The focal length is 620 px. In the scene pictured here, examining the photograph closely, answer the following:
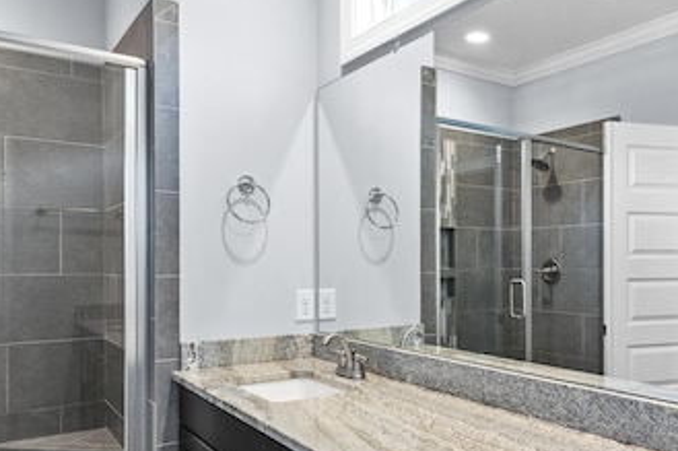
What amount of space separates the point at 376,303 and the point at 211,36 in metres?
1.16

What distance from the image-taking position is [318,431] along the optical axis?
1.46 meters

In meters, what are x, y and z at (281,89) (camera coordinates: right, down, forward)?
(-0.21, -0.53, 2.59)

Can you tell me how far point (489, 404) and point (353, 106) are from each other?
1.29 m

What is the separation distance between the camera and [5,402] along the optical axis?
2.68 meters

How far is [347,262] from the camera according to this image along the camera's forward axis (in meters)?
2.46

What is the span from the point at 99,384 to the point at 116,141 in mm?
948

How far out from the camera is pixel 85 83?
253 cm

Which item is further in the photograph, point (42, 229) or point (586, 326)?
point (42, 229)

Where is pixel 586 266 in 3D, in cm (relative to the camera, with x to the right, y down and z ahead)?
(59, 10, 140)

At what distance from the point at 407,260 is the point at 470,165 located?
49cm

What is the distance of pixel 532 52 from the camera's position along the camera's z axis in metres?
1.58

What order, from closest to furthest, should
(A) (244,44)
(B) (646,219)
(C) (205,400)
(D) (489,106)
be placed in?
(B) (646,219) → (D) (489,106) → (C) (205,400) → (A) (244,44)

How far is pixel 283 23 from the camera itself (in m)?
2.61

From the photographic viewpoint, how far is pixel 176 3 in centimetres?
239

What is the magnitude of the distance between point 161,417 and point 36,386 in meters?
0.74

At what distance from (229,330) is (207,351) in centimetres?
11

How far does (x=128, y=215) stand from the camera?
240cm

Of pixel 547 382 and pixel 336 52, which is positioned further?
pixel 336 52

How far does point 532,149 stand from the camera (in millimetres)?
1559

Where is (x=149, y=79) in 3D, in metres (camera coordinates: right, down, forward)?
(-0.64, -0.51, 2.39)

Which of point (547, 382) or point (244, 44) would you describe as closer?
point (547, 382)

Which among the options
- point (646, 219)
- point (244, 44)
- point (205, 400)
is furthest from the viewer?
point (244, 44)
